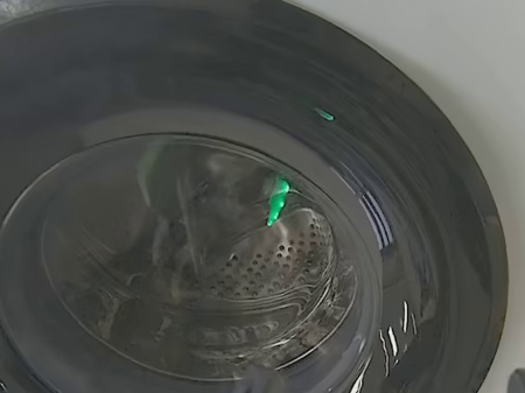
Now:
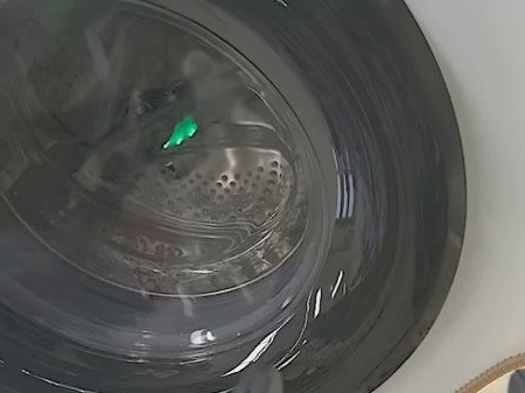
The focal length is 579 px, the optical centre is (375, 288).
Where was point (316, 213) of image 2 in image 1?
[357, 252]
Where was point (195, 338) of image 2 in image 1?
out of view
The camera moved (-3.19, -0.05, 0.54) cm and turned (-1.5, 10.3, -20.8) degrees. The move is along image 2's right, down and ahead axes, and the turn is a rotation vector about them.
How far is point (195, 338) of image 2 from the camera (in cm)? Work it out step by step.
Same point in image 1: out of view, so can't triangulate
Estimated depth ≈ 50.9 cm
